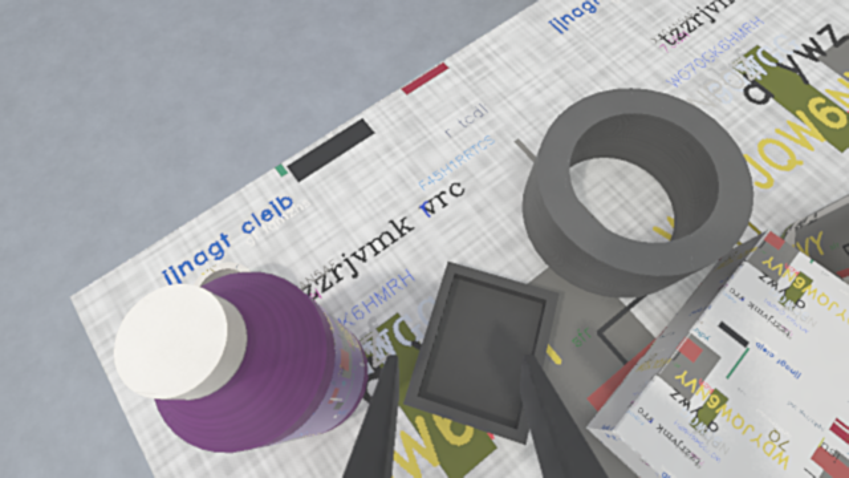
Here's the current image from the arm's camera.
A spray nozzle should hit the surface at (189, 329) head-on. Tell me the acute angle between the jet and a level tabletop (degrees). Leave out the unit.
90
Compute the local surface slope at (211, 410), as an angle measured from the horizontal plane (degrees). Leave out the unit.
57
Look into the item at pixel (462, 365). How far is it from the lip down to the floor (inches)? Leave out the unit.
0.4
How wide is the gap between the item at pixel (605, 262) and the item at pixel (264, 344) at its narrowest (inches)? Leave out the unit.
4.6
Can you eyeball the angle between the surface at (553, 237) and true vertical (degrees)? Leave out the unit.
0
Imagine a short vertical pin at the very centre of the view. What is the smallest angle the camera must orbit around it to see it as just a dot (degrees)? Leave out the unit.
20
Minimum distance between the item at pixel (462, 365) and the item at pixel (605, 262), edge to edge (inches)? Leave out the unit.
0.6
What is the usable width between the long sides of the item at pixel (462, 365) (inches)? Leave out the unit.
2.1
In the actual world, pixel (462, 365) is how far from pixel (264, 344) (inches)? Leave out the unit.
5.2
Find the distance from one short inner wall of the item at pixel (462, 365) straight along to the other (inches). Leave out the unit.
2.7
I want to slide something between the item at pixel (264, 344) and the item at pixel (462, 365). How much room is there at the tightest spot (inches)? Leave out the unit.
0.9
